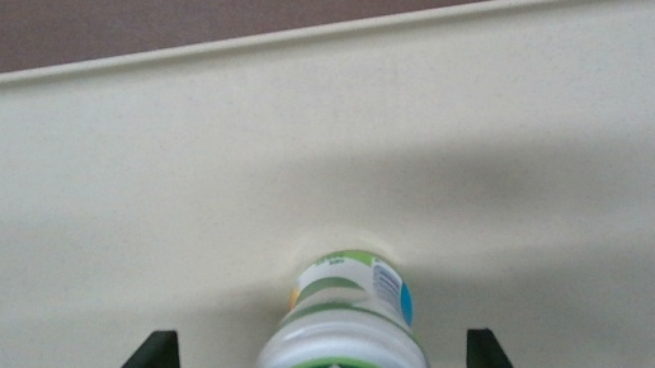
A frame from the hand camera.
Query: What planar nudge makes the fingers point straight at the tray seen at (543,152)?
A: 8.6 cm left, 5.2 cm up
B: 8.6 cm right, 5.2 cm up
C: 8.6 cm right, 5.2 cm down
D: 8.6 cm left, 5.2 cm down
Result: B
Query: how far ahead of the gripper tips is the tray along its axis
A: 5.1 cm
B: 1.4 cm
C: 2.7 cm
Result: A
